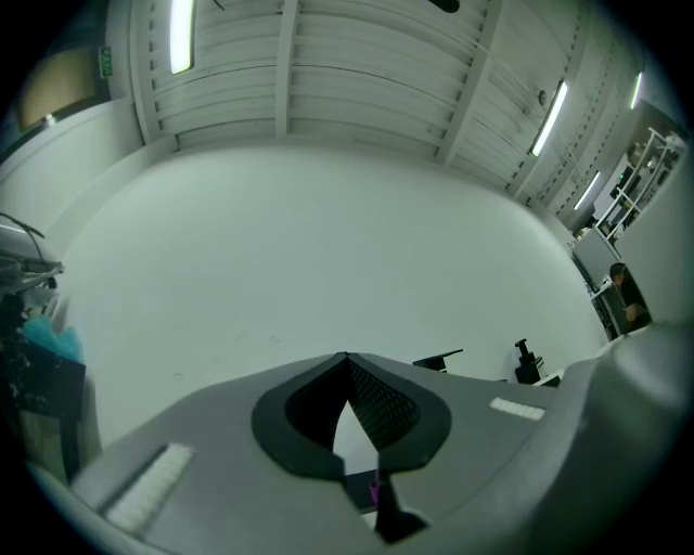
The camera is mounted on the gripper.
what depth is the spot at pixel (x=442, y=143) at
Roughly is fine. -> 1714 mm.
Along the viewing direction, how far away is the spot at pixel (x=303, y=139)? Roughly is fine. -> 1281 mm.
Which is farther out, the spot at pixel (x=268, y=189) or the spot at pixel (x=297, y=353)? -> The spot at pixel (x=268, y=189).
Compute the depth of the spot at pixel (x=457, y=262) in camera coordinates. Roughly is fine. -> 508 mm.
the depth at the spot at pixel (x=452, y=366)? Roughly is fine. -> 299 mm.
